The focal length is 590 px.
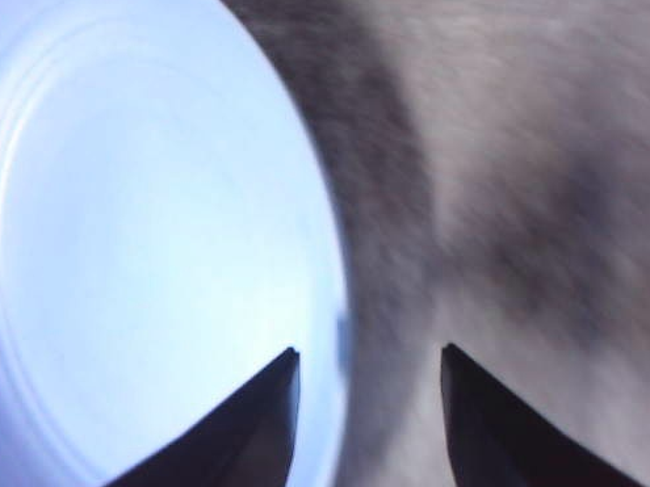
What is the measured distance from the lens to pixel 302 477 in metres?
0.166

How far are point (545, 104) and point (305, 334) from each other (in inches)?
3.44

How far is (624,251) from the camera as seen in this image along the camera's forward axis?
0.121m

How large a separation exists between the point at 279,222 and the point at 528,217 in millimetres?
69

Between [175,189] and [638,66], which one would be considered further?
[175,189]

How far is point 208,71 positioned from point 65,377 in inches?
5.05

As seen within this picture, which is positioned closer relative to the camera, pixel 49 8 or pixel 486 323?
pixel 486 323

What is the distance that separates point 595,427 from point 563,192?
0.170 ft

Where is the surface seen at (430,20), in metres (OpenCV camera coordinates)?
(0.025, -0.053, 0.139)

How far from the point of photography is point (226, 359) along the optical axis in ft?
0.604

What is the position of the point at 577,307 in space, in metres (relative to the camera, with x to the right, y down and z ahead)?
(0.055, 0.014, 0.127)

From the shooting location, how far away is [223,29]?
16.5cm

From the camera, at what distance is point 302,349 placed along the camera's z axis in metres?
0.168

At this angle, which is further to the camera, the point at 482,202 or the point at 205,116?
the point at 205,116

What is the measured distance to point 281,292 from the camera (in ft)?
0.557

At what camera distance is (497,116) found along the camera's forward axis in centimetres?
13.3

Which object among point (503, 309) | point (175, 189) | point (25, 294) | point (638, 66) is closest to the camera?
point (638, 66)

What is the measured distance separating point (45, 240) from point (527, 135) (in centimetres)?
17.8

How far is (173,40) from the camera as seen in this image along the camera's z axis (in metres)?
0.178

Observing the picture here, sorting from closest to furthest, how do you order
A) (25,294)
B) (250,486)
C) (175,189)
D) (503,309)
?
(250,486) < (503,309) < (175,189) < (25,294)

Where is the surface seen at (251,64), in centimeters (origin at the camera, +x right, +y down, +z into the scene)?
(-2.0, -4.9, 16.4)

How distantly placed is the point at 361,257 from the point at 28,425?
15.4 centimetres

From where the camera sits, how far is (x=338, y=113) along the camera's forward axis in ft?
0.512
